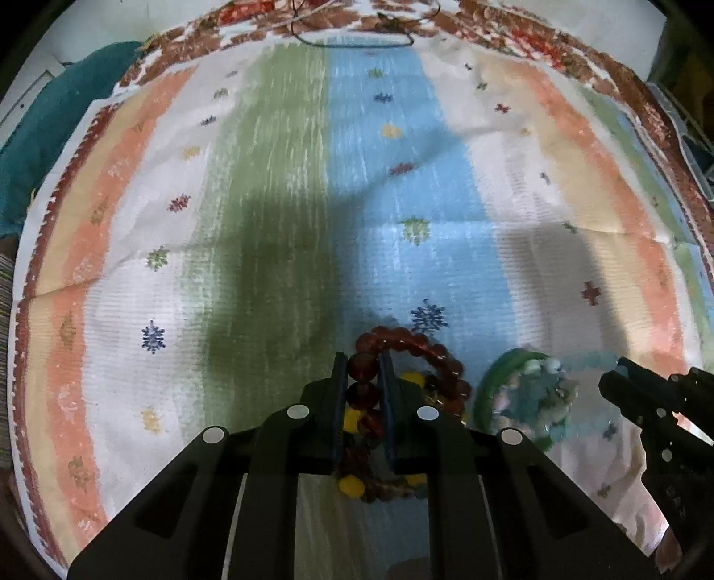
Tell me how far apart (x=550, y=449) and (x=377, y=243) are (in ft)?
0.61

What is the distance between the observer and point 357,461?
129 mm

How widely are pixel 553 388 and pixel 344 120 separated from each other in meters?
0.27

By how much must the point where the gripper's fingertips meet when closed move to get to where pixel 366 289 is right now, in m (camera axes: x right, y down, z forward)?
(0.003, -0.038, 0.036)

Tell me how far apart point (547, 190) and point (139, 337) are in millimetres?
352

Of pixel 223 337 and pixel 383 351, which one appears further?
pixel 223 337

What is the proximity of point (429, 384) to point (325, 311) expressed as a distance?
74 mm

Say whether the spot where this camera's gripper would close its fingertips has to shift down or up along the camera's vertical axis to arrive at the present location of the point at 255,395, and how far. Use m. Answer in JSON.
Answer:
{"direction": "down", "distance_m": 0.023}

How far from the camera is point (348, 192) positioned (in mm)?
189

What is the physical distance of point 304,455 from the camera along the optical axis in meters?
0.07

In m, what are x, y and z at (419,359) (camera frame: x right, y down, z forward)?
(0.033, 0.037, 0.153)

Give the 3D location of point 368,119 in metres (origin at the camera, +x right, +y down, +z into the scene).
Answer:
(0.006, -0.162, 0.217)

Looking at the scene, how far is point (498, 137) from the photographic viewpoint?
21.0 centimetres

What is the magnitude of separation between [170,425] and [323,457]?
0.14 metres

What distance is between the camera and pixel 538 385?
0.14 metres

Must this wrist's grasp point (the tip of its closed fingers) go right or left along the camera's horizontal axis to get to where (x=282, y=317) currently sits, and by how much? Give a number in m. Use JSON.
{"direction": "left", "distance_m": 0.047}

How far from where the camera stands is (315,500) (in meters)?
0.12

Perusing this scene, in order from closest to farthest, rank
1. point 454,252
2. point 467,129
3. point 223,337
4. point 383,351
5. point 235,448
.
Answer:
1. point 235,448
2. point 383,351
3. point 223,337
4. point 454,252
5. point 467,129

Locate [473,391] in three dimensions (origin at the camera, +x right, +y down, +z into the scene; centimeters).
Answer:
(6.7, 5.9, 14.8)

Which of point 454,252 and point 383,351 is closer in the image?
point 383,351

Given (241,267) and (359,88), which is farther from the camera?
(359,88)

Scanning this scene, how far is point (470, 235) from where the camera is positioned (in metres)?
0.18

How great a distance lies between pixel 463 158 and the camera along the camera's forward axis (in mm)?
199

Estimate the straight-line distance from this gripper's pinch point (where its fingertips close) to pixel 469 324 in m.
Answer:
0.07

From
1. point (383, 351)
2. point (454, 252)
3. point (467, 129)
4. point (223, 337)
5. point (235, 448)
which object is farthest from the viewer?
point (467, 129)

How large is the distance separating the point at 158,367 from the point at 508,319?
0.766 ft

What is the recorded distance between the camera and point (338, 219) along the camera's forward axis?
0.593ft
